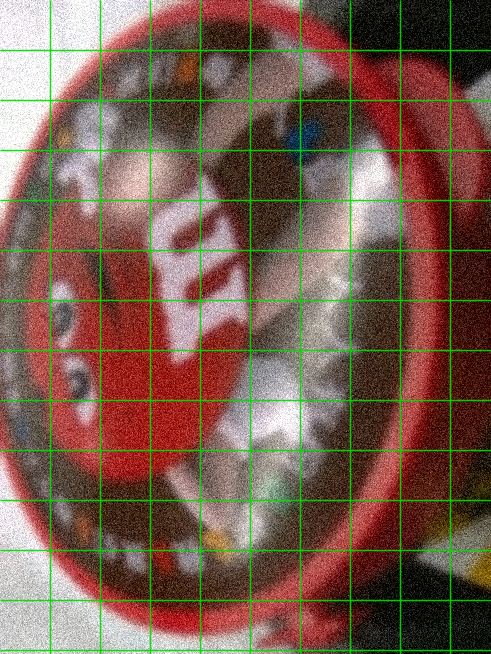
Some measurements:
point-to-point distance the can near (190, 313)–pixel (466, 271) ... 28 millimetres.
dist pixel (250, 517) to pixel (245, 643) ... 113 millimetres.
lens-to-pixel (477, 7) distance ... 76 millimetres.
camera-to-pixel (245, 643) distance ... 154 millimetres.
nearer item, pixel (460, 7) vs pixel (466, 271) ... Pixel (466, 271).
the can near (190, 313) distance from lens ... 67 millimetres.
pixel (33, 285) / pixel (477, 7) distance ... 66 millimetres.
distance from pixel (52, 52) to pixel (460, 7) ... 172 millimetres.
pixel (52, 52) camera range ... 215 millimetres.
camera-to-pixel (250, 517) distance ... 60 millimetres.
